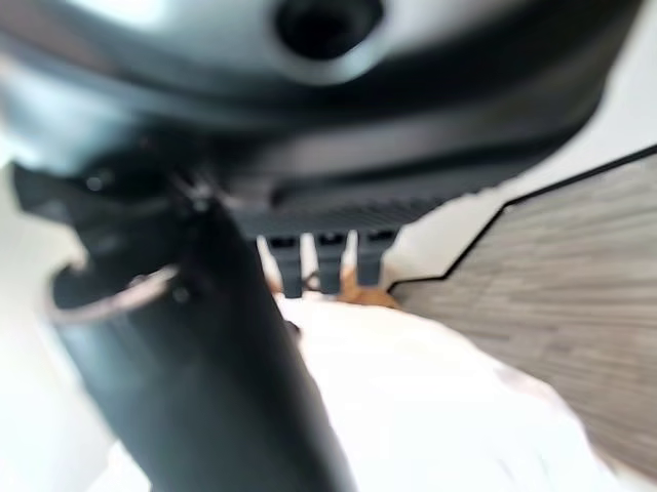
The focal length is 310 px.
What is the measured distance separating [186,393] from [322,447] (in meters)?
0.048

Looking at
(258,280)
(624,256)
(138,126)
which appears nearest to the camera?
(138,126)

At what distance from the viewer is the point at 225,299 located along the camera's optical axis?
0.074 m

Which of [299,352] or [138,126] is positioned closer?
[138,126]

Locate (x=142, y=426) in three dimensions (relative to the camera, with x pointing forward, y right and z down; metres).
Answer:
(0.073, -0.044, 0.040)

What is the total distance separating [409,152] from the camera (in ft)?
0.226

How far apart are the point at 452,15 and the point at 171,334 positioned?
0.084 meters

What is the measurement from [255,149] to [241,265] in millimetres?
30

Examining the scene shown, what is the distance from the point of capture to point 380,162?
0.231 ft

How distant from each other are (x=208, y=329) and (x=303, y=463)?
5.0 cm

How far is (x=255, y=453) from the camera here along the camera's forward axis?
0.081 meters

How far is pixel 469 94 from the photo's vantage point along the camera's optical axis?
60mm

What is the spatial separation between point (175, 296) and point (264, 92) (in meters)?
0.046

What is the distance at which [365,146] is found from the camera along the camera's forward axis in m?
0.067

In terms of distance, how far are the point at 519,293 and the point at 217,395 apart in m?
1.495

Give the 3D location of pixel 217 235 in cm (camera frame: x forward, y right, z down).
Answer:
(7.8, -2.8, -0.5)

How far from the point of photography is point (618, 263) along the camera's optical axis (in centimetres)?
104.1

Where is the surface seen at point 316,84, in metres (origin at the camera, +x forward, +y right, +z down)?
(0.060, -0.002, -0.034)

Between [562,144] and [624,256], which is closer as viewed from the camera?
[562,144]

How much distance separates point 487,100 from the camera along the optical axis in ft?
0.201

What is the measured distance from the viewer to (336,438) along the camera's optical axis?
0.339ft

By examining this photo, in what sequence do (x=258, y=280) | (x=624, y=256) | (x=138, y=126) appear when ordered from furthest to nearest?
(x=624, y=256) > (x=258, y=280) > (x=138, y=126)
